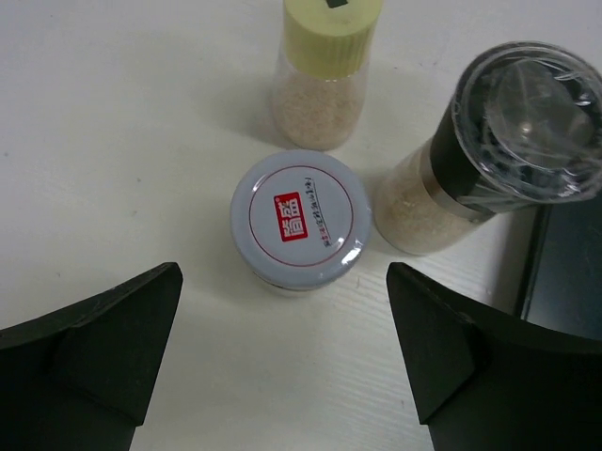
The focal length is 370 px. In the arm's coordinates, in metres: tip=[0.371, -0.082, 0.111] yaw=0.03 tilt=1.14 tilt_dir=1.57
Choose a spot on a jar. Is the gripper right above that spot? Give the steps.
Jar: pixel (299, 207)
Going straight down, the gripper lands at: (282, 272)
Gap right in the picture ~ 0.007 m
Gap up in the picture ~ 0.028 m
Picture right, in the arm's axes = (cos(yaw), sin(yaw)) = (cos(0.03), sin(0.03)) = (1.000, 0.030)
Picture up, in the arm's axes = (-sin(yaw), cos(yaw)) = (-0.030, 1.000)
Move = gap right * picture right + gap up * picture up = 0.007 * (1.000, 0.030) + 0.028 * (-0.030, 1.000) = (0.006, 0.028) m
New position = tip + move = (0.371, -0.082) + (0.006, 0.028) = (0.377, -0.054) m
Length of the move = sqrt(0.006**2 + 0.028**2) = 0.029 m
Lined up (within 0.02 m)? 0.029 >= 0.02, so no
